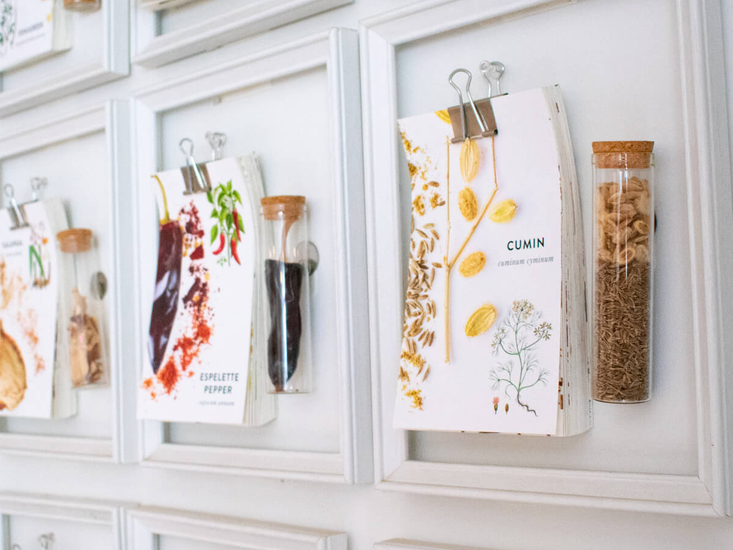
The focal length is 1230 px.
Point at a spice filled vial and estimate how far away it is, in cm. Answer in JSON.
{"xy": [622, 269], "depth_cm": 52.1}
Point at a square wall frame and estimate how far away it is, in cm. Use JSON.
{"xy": [698, 226], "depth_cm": 51.3}
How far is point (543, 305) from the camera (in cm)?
54.4
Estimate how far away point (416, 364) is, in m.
0.592
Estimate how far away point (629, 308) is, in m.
0.522
